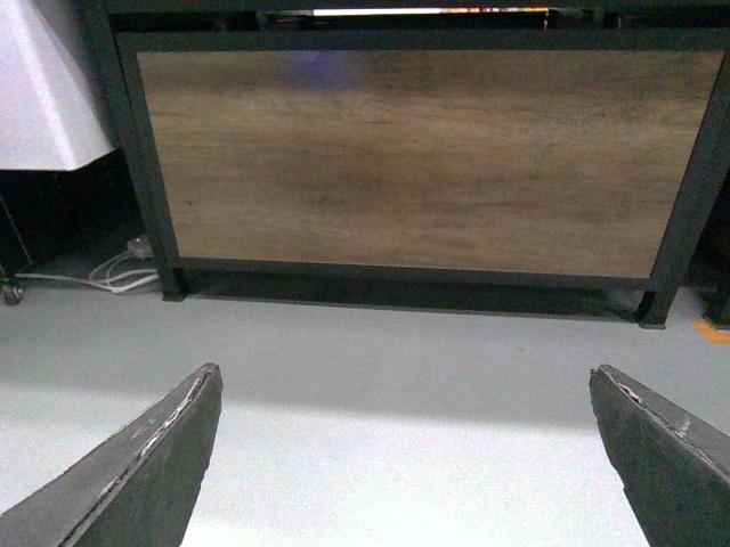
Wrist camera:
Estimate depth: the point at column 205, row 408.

~3.6 inches

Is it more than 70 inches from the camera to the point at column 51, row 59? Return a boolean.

False

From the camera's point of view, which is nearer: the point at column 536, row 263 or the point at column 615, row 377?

The point at column 615, row 377

